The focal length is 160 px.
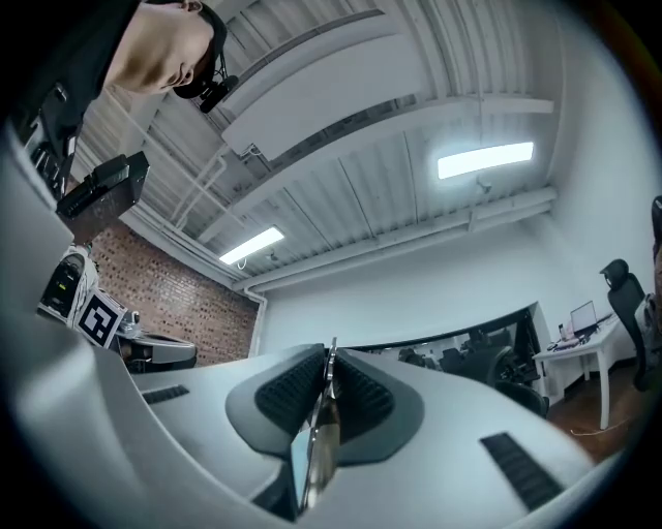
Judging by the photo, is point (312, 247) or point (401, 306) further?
point (312, 247)

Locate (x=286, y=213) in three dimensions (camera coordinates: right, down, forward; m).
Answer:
(-0.610, -0.651, 2.002)

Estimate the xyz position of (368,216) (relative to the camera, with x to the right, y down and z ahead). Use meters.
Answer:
(0.509, -0.622, 2.061)

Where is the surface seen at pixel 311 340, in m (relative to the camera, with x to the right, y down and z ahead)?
(-0.304, 1.220, 2.257)

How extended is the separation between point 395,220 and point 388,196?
43.1 centimetres

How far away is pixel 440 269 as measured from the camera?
1.886m

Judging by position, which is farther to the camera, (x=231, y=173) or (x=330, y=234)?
(x=330, y=234)

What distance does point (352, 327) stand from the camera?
2106 millimetres

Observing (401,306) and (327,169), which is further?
(401,306)

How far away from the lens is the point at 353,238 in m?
2.402

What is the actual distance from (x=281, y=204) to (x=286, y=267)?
3.262ft

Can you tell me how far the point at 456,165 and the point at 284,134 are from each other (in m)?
1.375

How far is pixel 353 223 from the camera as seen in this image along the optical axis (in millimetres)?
2170

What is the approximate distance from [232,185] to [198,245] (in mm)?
1068

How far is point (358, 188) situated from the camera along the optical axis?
5.672ft

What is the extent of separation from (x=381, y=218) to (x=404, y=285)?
991mm

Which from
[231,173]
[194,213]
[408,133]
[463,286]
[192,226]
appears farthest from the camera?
[192,226]

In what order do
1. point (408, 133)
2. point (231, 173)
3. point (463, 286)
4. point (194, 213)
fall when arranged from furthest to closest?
point (194, 213) > point (463, 286) > point (231, 173) > point (408, 133)

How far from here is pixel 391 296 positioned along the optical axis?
6.759 ft

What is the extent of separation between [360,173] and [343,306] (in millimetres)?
1823

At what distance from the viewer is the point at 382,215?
2.035 meters

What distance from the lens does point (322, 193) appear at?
179.0 cm

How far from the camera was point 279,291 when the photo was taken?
3.076 meters
